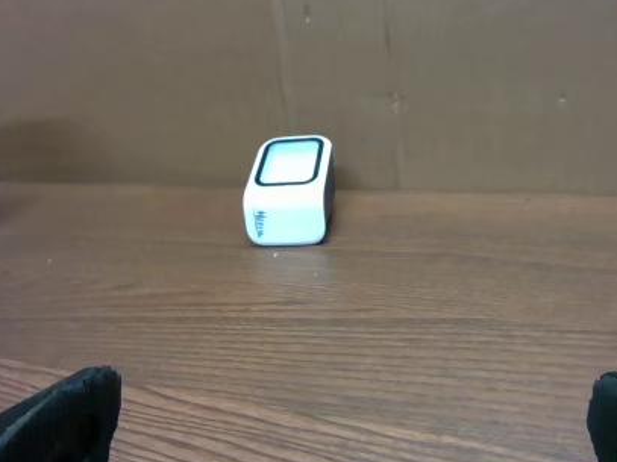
The distance between the camera and pixel <46, 332> comes out to 0.469 metres.
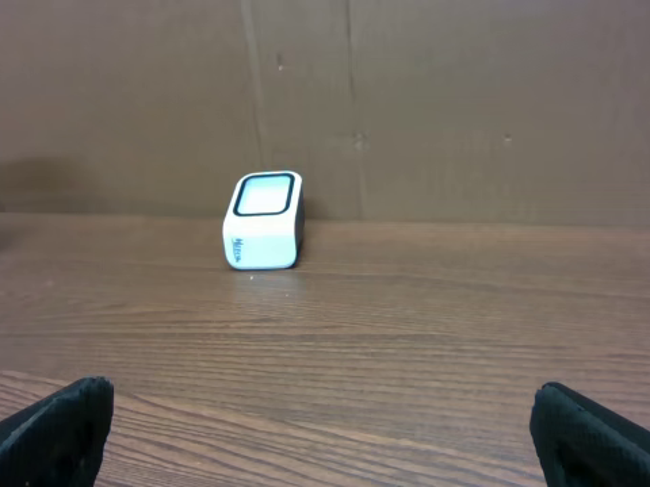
The distance between the camera and pixel <172, 73> comes out to 0.652 metres.
